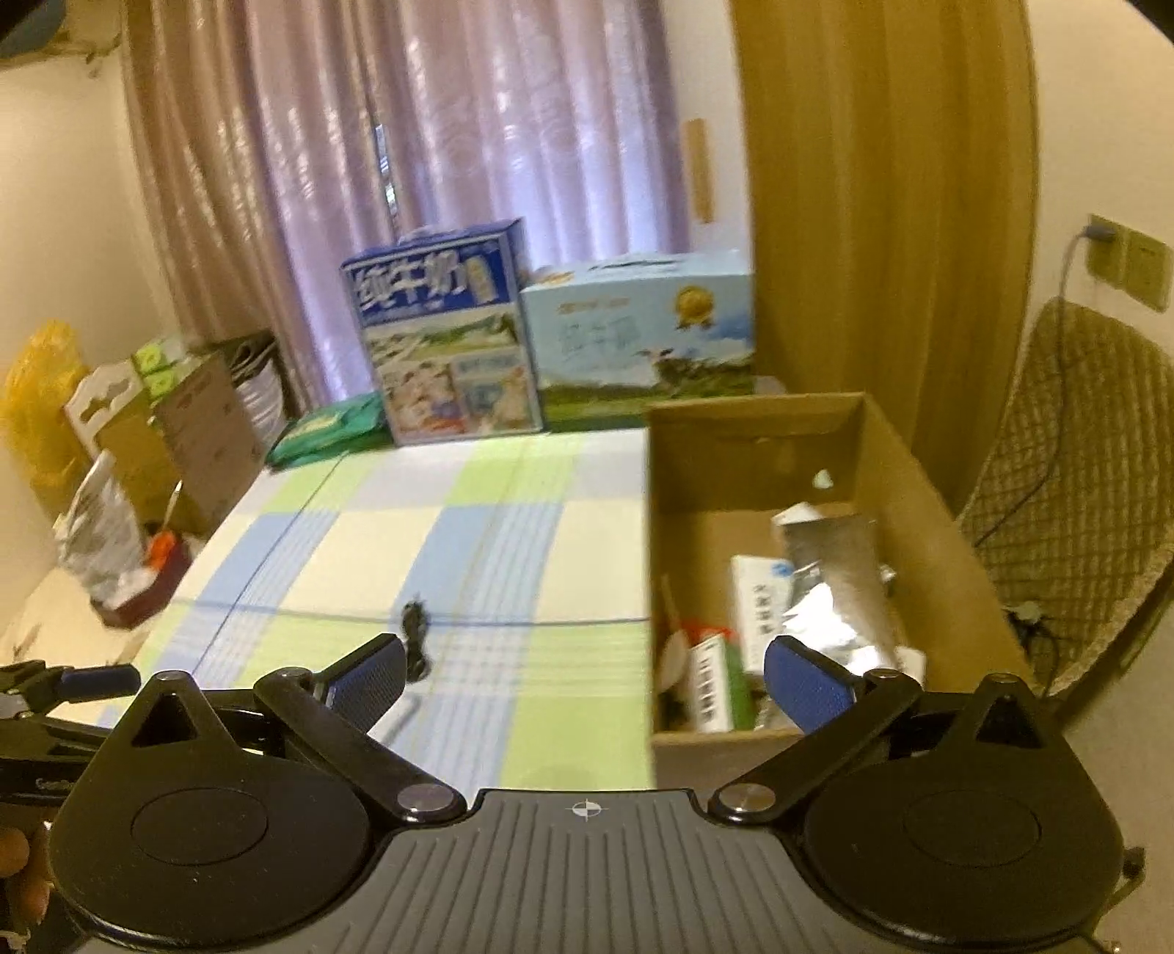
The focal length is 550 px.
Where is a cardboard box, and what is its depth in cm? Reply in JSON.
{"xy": [629, 332], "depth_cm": 63.8}
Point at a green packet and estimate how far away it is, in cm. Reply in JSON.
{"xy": [352, 425], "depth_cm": 74.8}
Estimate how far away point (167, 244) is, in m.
1.402
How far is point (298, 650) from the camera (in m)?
0.482
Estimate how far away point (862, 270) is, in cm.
68.3
